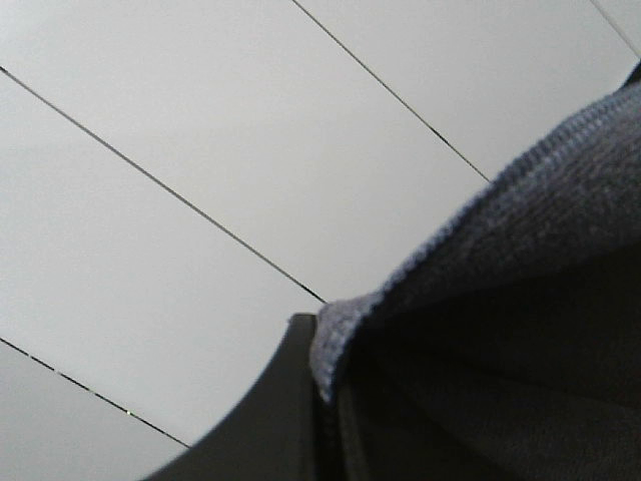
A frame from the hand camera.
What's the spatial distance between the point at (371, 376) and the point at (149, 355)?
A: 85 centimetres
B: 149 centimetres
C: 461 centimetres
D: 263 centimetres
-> A
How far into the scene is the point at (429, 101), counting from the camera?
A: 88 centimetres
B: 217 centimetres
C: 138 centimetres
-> A
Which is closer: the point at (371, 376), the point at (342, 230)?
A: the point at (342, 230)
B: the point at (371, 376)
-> B
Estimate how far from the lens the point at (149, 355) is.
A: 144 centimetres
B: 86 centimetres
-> B
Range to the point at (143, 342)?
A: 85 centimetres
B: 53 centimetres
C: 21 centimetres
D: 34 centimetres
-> A
